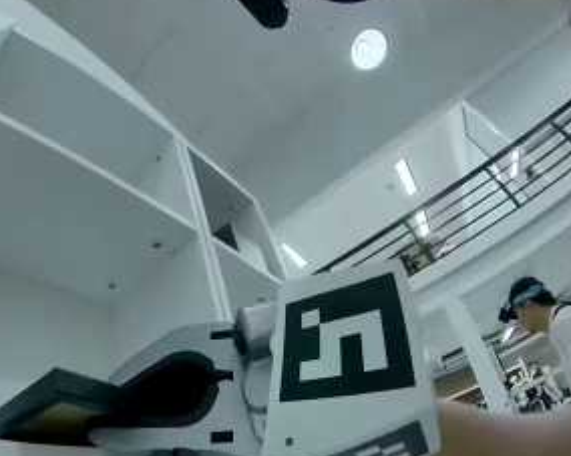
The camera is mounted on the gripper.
* **which farther the spot at (27, 366) or the spot at (360, 414):** the spot at (27, 366)
* **which farther the spot at (65, 416) or the spot at (192, 280):** the spot at (192, 280)
* **which farther the spot at (230, 25) or the spot at (310, 412):** the spot at (230, 25)
* **estimated depth of the spot at (383, 384):** 0.11 metres
* **range the spot at (27, 366) to the spot at (65, 416):** 0.31 metres
